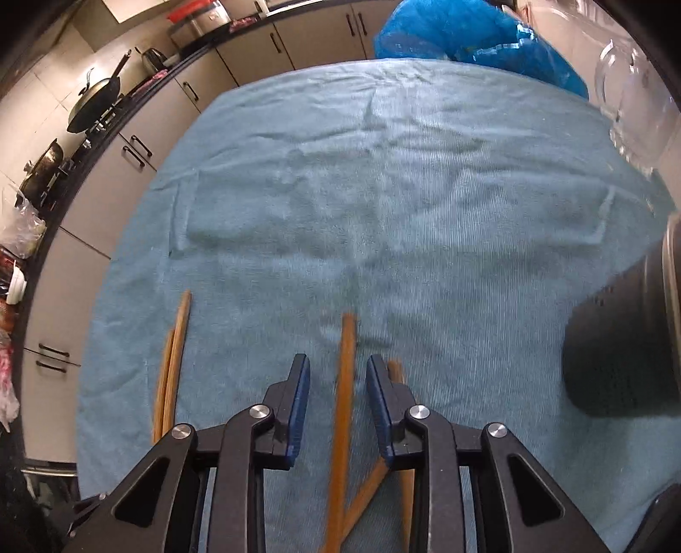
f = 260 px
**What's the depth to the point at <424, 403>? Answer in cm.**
11.2

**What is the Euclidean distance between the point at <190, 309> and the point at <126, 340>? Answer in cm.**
8.9

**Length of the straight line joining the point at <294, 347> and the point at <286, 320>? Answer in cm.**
1.6

